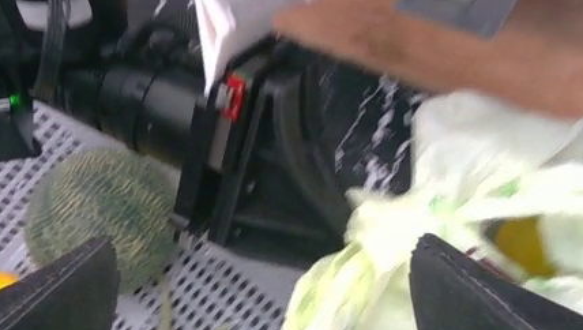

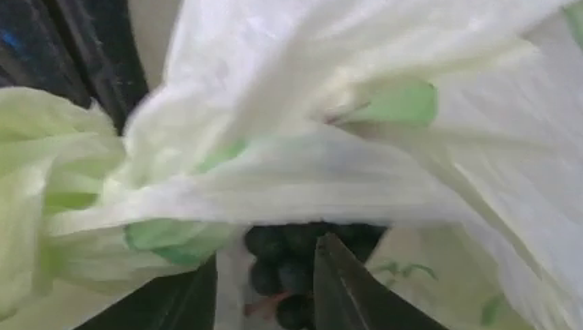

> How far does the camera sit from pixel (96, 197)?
I'd estimate 3.9 inches.
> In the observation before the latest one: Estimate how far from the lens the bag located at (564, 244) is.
10.8 inches.
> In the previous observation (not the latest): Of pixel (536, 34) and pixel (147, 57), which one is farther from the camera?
Pixel (536, 34) sits farther back.
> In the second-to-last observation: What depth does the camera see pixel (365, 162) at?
20.2 inches, roughly.
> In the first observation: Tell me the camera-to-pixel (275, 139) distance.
Estimated at 10.3 inches.
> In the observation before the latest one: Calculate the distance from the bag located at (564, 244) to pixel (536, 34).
Roughly 11.3 inches in a straight line.
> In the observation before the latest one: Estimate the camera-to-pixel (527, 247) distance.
11.3 inches.
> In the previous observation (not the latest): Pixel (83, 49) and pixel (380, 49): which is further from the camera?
pixel (380, 49)
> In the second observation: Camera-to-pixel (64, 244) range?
3.7 inches.
